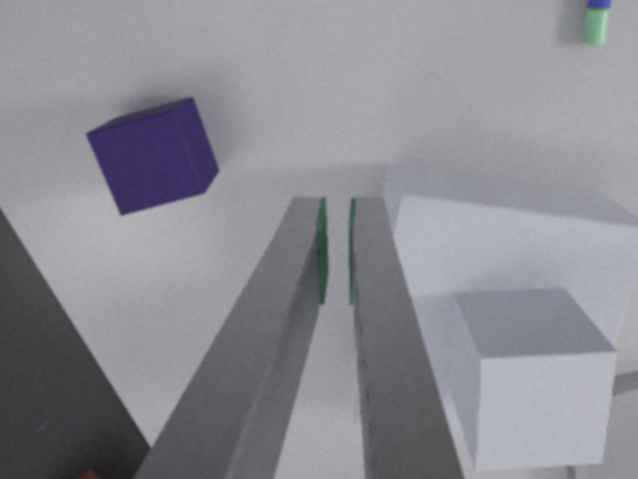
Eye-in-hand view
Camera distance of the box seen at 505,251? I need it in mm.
about 187 millimeters
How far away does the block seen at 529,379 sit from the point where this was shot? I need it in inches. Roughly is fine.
about 6 inches
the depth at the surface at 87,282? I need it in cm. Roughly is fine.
about 23 centimeters
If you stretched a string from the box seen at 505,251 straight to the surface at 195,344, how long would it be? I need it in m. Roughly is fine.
about 0.13 meters
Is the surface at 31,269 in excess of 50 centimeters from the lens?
no
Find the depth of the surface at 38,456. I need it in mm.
about 270 millimeters
